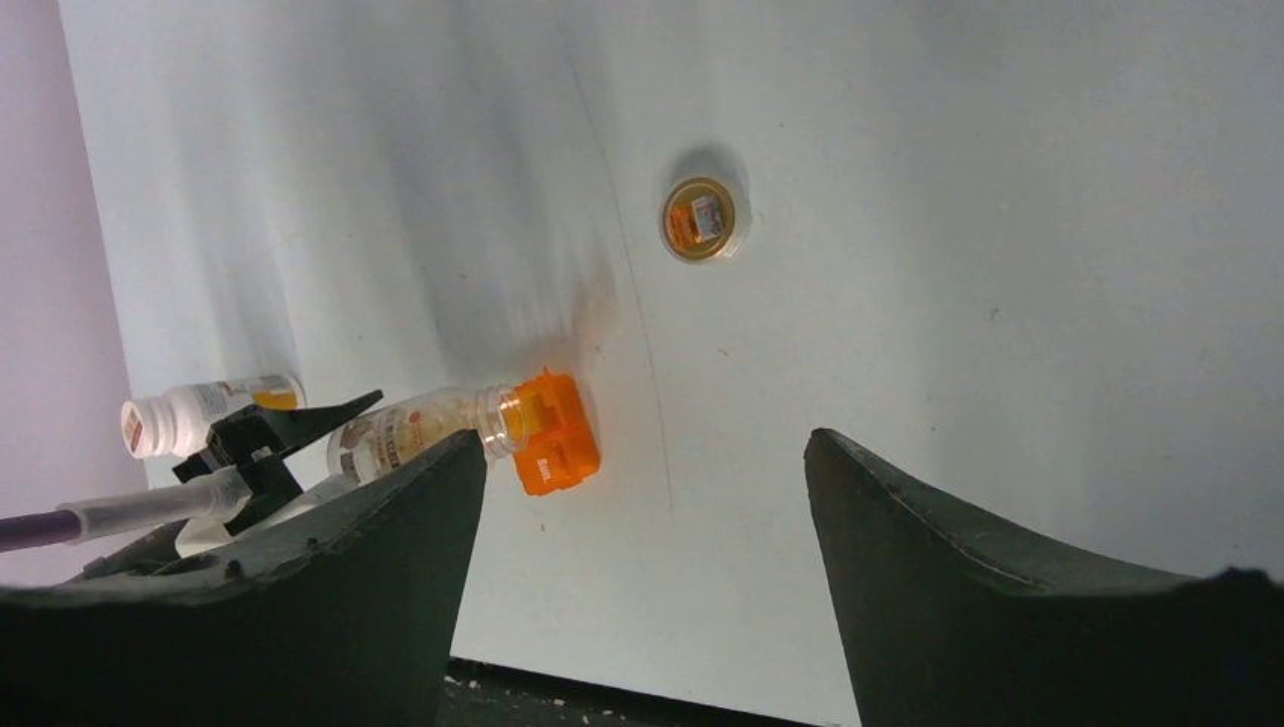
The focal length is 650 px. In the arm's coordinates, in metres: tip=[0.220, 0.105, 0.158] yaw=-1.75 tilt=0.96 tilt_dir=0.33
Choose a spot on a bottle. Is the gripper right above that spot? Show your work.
Bottle: at (167, 420)
Going straight down, the gripper lands at: (848, 382)
Offset right in the image ≈ -0.418 m
Offset up in the image ≈ -0.042 m
Image right, in the arm's axes = (cos(yaw), sin(yaw)) = (cos(-1.75), sin(-1.75)) = (-0.178, -0.984)
Image up, in the arm's axes = (-sin(yaw), cos(yaw)) = (0.984, -0.178)
Move = offset right · image right + offset up · image up = -0.418 · (-0.178, -0.984) + (-0.042) · (0.984, -0.178) = (0.033, 0.419) m
New position = tip + move = (0.220, 0.105) + (0.033, 0.419) = (0.253, 0.524) m
Length of the move = √(0.033² + 0.419²) = 0.420 m
Lined up (within 0.02 m)? 0.420 ≥ 0.02, so no
